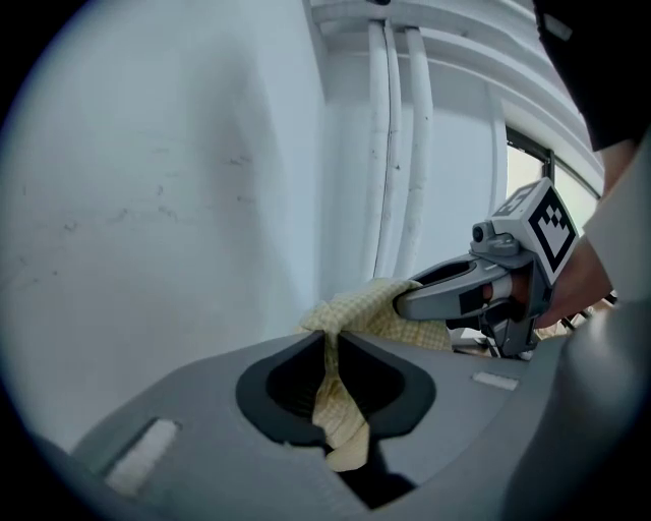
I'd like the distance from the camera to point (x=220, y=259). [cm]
Close to 26.5 centimetres.
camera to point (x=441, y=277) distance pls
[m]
Estimated at 0.169 metres.
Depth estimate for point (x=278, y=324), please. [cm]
The camera is 50.4 centimetres from point (x=278, y=324).
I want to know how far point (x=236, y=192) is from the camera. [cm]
It's 28.2 centimetres away.
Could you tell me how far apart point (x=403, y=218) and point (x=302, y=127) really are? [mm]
About 586 millimetres, straight-line.
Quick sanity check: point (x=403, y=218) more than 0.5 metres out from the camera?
yes
